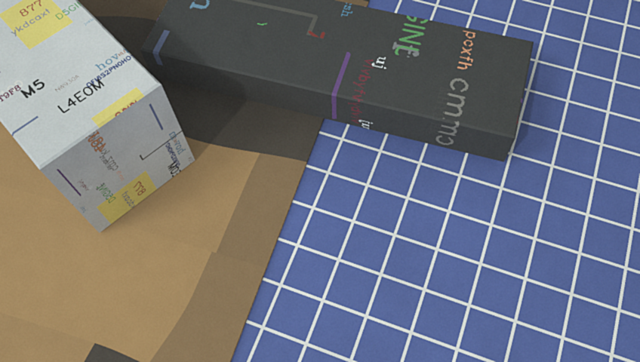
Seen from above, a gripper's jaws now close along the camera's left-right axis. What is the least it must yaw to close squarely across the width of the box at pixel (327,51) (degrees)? Around 69°
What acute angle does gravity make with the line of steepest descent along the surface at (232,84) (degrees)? Around 0°
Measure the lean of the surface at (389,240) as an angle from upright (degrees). Around 90°
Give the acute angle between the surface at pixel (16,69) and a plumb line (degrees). Around 90°
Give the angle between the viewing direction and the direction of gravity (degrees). Around 27°
